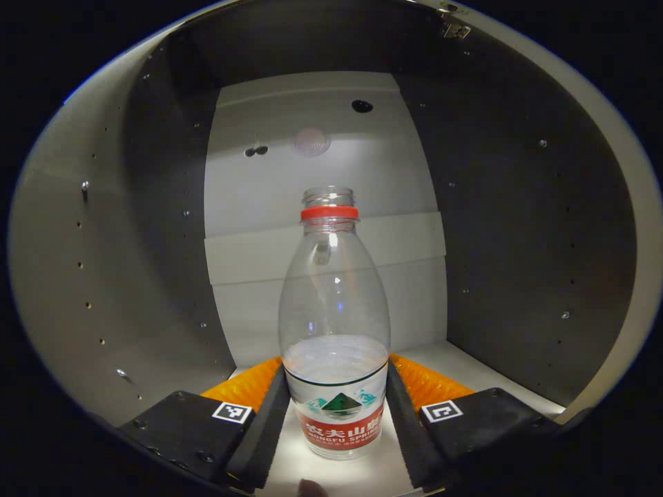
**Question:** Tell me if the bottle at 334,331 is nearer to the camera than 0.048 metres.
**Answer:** No.

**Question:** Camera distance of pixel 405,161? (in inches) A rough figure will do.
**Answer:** 12 inches.

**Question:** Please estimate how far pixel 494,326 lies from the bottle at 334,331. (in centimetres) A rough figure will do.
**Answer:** 22 centimetres.

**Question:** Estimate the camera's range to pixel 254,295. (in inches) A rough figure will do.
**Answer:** 11 inches.

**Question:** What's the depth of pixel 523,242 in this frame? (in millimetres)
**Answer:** 147 millimetres.

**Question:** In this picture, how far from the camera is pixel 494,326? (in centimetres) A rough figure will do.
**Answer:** 19 centimetres.

